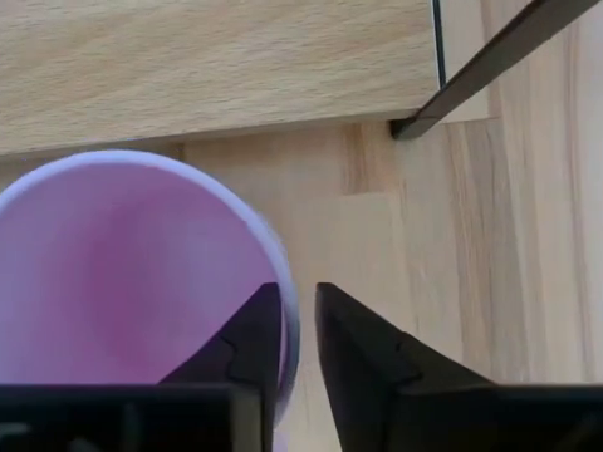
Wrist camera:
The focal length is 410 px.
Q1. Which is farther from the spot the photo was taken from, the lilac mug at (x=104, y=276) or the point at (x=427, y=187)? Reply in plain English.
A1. Of the lilac mug at (x=104, y=276) and the point at (x=427, y=187), the one with the larger depth is the point at (x=427, y=187).

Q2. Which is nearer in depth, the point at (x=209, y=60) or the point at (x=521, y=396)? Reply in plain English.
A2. Out of the point at (x=209, y=60) and the point at (x=521, y=396), closest to the camera is the point at (x=521, y=396).

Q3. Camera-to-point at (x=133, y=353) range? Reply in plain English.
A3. From the lens, the point at (x=133, y=353) is about 5.5 in away.

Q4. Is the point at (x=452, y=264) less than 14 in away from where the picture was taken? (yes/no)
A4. Yes

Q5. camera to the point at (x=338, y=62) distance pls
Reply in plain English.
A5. The camera is separated from the point at (x=338, y=62) by 5.5 in.

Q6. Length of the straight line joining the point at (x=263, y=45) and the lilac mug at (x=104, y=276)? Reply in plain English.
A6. The vector from the point at (x=263, y=45) to the lilac mug at (x=104, y=276) has a length of 3.8 in.

